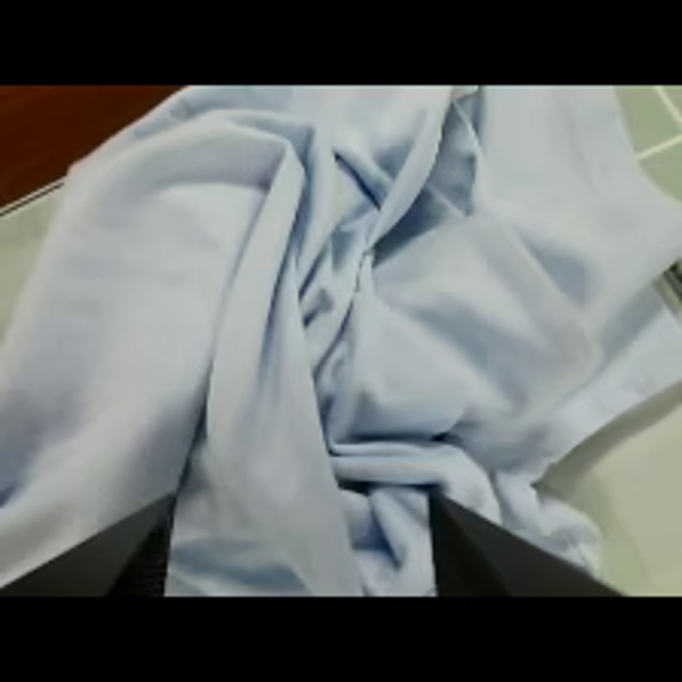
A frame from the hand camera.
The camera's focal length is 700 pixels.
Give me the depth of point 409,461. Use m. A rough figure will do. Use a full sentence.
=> The camera sees point 409,461 at a depth of 0.26 m.
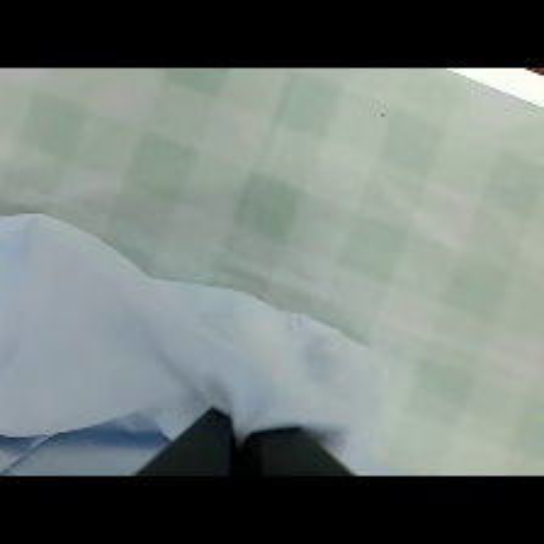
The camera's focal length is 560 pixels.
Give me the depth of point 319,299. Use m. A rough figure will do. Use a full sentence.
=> The camera sees point 319,299 at a depth of 0.38 m.
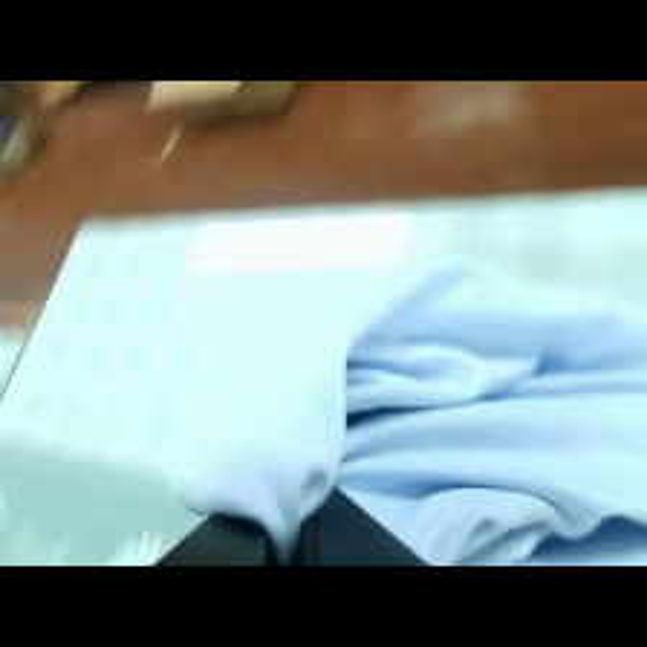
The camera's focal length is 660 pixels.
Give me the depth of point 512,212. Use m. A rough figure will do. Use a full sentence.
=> The camera sees point 512,212 at a depth of 0.62 m.
